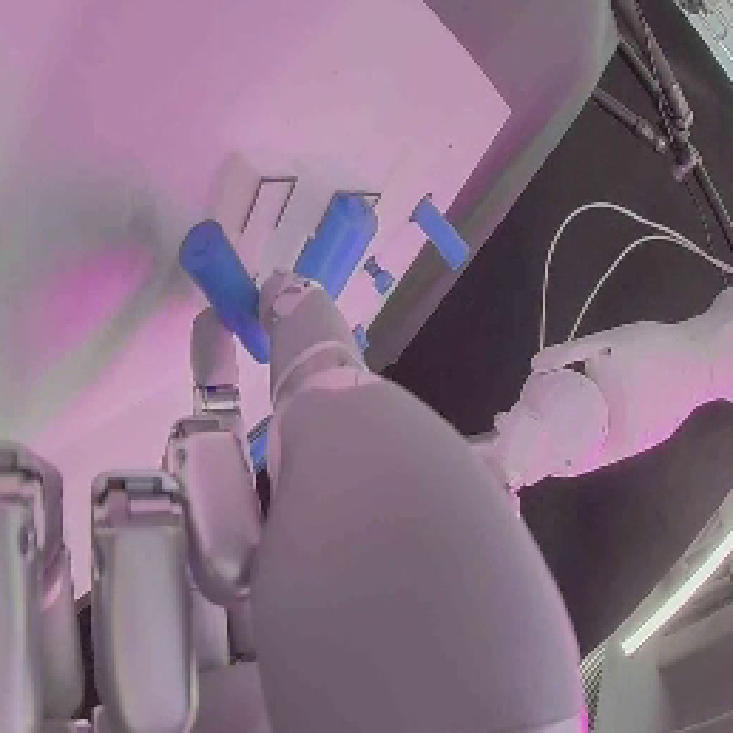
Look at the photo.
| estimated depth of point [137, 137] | 0.079 m |
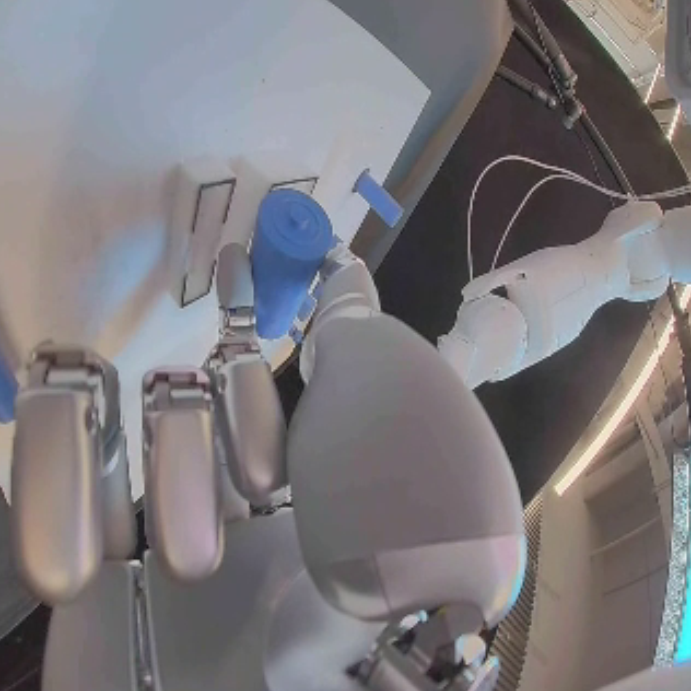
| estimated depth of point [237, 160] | 0.111 m |
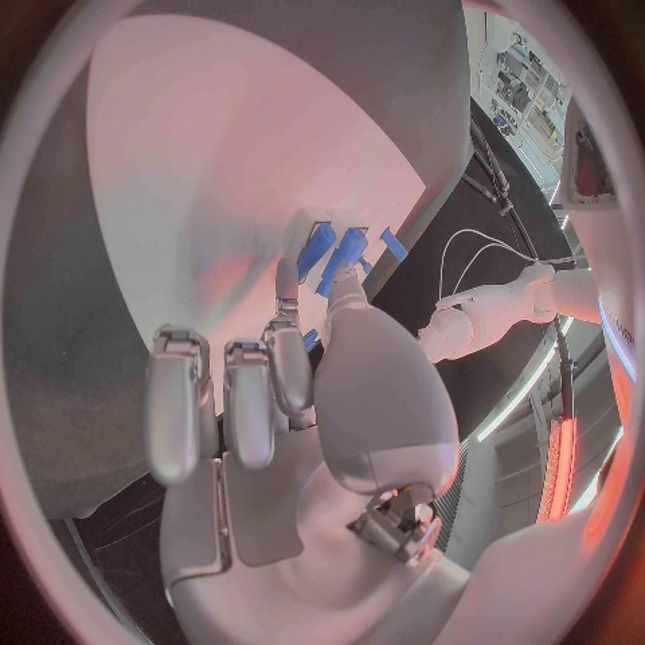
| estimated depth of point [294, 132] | 0.070 m |
